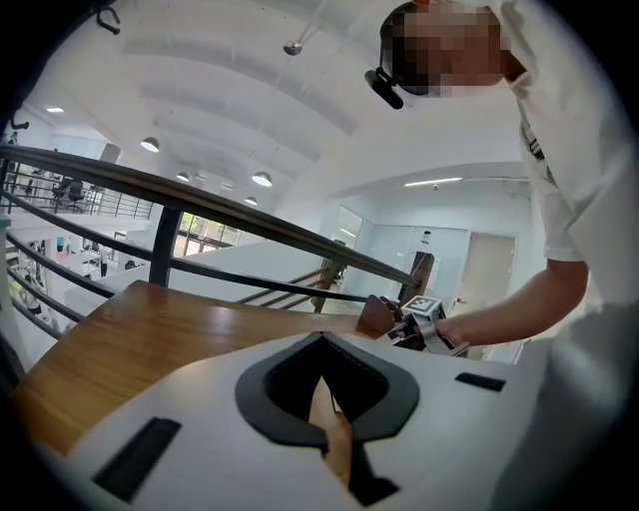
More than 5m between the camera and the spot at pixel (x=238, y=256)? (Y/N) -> N
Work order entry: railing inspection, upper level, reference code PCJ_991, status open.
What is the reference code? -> PCJ_991
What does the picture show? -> A person in a white shirt with a blurred face reaches toward a device beside a wooden surface, with a dark railing and a bright white interior behind.
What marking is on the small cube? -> A black-and-white square pattern
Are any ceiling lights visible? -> Yes, several
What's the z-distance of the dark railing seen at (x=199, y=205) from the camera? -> 0.36m
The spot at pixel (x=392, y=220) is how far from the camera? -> 3.79m
